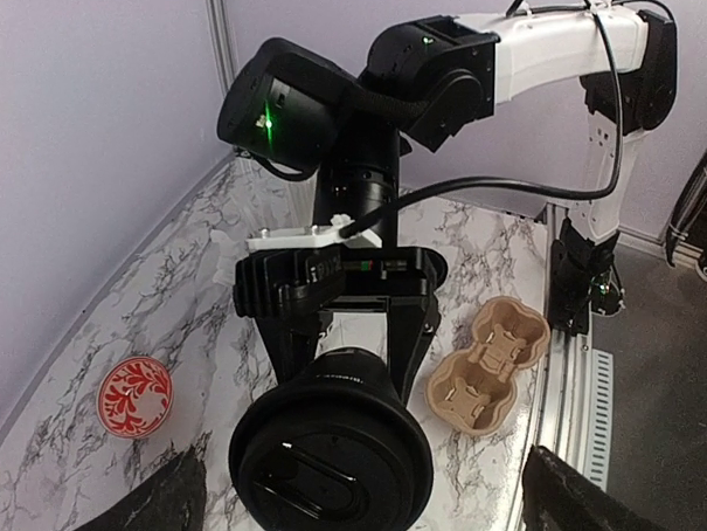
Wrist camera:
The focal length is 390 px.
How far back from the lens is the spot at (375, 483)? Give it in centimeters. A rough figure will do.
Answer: 14
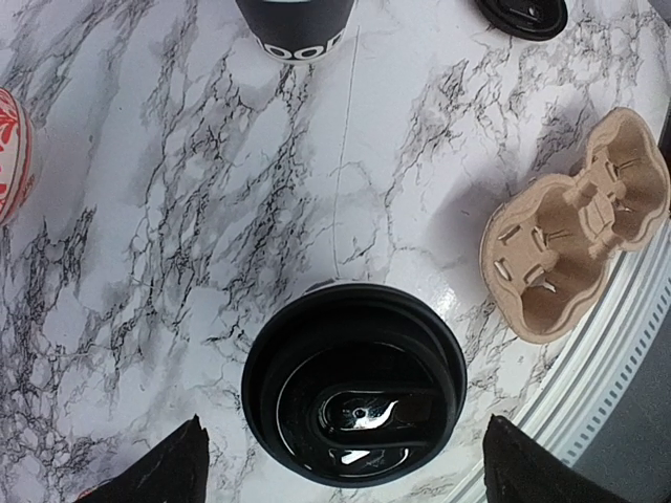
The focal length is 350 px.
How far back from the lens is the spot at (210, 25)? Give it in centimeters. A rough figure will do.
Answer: 22
